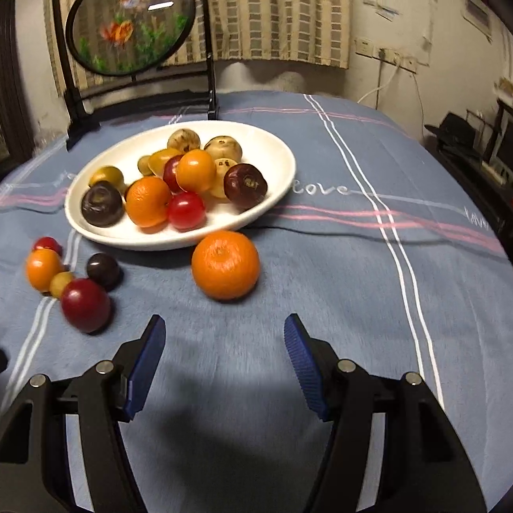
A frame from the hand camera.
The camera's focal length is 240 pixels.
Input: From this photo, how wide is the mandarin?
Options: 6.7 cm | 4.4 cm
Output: 4.4 cm
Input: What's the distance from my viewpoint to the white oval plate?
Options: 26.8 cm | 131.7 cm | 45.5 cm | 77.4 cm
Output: 26.8 cm
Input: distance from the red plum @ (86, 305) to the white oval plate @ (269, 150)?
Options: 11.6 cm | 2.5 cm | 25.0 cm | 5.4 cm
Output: 25.0 cm
